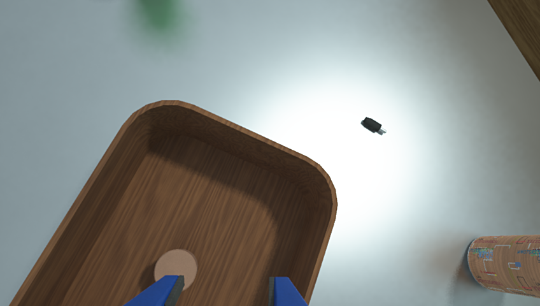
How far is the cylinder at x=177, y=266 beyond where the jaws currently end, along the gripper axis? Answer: About 6.2 in.
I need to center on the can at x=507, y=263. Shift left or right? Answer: Right.
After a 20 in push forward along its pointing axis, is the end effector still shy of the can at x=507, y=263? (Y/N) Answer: N.
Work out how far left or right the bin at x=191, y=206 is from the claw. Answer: 3.0 in left.
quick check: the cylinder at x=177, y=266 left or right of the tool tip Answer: Left.
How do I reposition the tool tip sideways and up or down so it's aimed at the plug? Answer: 5.9 in right and 1.1 in up.
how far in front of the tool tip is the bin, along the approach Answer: About 8.6 in.
